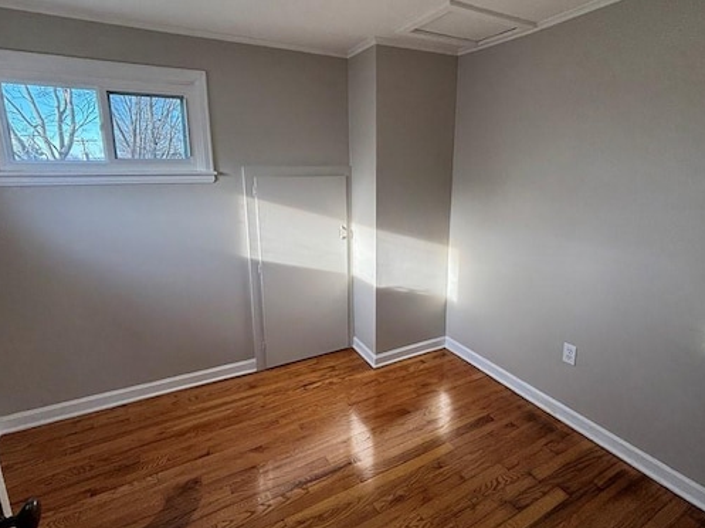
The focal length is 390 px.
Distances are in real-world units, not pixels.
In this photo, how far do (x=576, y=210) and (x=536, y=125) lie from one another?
54 cm

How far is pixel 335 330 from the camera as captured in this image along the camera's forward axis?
10.1ft

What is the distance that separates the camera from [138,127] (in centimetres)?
220

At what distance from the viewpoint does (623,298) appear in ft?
6.33

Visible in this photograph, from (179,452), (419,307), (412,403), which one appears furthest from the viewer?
(419,307)

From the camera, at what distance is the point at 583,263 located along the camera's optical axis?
2.07 meters

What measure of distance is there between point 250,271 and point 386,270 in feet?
3.10

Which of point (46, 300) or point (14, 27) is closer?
point (14, 27)

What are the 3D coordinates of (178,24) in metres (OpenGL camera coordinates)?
(-0.97, 1.34, -2.06)

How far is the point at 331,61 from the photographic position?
2.56m

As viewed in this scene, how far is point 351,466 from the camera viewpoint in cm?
199

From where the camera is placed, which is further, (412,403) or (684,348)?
(412,403)

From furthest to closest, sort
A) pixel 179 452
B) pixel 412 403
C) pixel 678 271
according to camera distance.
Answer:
pixel 412 403, pixel 179 452, pixel 678 271

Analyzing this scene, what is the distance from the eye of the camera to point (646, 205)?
5.79 ft

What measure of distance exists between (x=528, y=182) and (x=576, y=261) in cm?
53

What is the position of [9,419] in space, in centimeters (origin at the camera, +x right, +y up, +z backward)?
(-193, -86, -221)

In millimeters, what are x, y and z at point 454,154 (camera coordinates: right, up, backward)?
(738, 802, -2749)

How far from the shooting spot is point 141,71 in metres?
2.08

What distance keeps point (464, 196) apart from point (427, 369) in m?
1.28

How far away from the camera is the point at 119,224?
2.20m

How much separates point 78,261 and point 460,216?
244cm

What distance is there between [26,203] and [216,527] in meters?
1.83

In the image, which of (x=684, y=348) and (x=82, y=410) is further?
(x=82, y=410)
